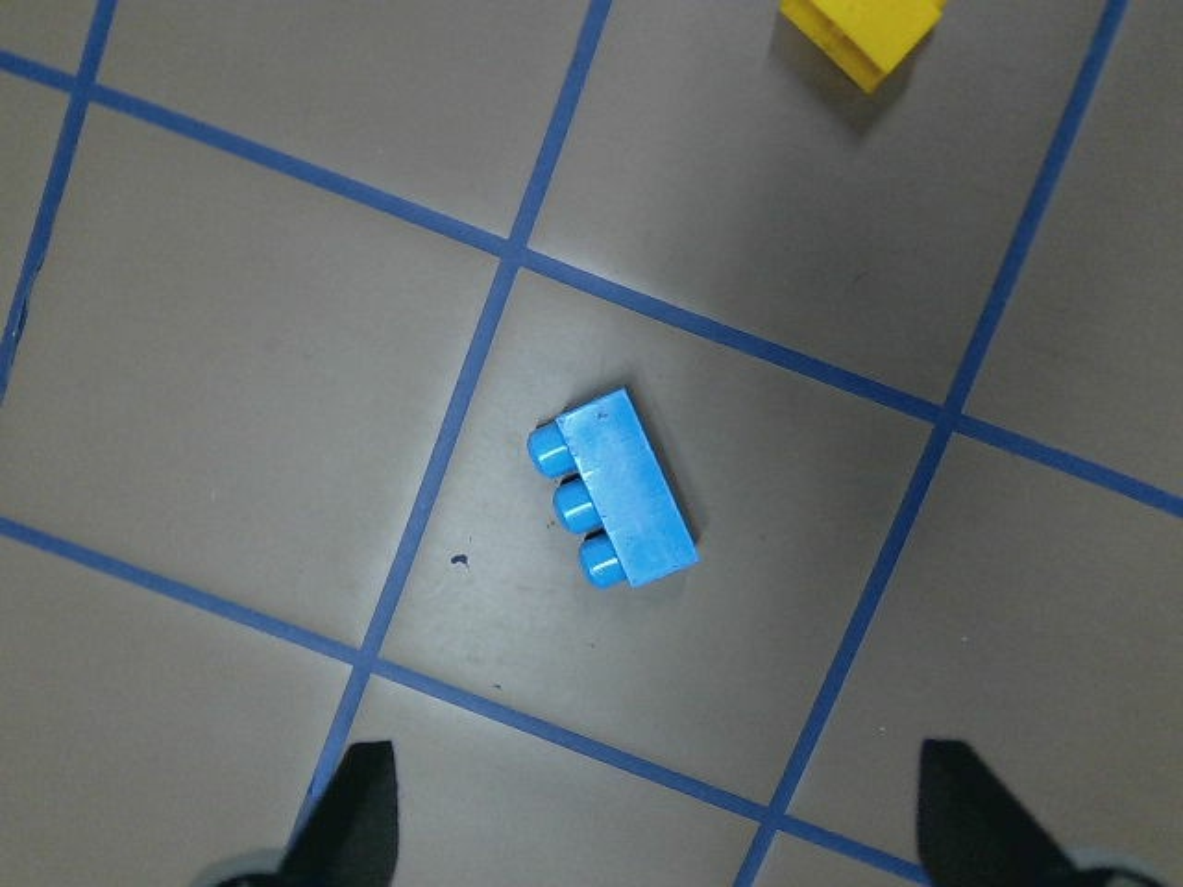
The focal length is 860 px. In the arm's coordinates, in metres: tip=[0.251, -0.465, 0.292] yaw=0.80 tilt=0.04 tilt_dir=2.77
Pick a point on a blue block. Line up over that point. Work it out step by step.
Blue block: at (618, 499)
Where the gripper would land: (634, 522)
Gap right in the picture ≈ -0.008 m
Gap up in the picture ≈ 0.011 m
Picture right, in the arm's axes = (cos(yaw), sin(yaw)) = (cos(0.80), sin(0.80)) = (0.697, 0.717)
Picture up, in the arm's axes = (-sin(yaw), cos(yaw)) = (-0.717, 0.697)
Move = gap right × picture right + gap up × picture up = -0.008 × (0.697, 0.717) + 0.011 × (-0.717, 0.697) = (-0.013, 0.002) m
Target = tip + move = (0.251, -0.465) + (-0.013, 0.002) = (0.238, -0.463) m
Distance to move = √((-0.013)² + 0.002²) = 0.013 m
Lined up before the move (within 0.02 m)? 0.013 < 0.02, so yes
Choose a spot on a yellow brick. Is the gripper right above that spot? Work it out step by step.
Yellow brick: at (869, 36)
Where the gripper would land: (634, 522)
Gap right in the picture ≈ 0.114 m
Gap up in the picture ≈ 0.227 m
Picture right, in the arm's axes = (cos(yaw), sin(yaw)) = (cos(0.80), sin(0.80)) = (0.697, 0.717)
Picture up, in the arm's axes = (-sin(yaw), cos(yaw)) = (-0.717, 0.697)
Move = gap right × picture right + gap up × picture up = 0.114 × (0.697, 0.717) + 0.227 × (-0.717, 0.697) = (-0.083, 0.240) m
Target = tip + move = (0.251, -0.465) + (-0.083, 0.240) = (0.168, -0.225) m
Distance to move = √((-0.083)² + 0.240²) = 0.254 m
Lined up (within 0.02 m)? 0.254 ≥ 0.02, so no
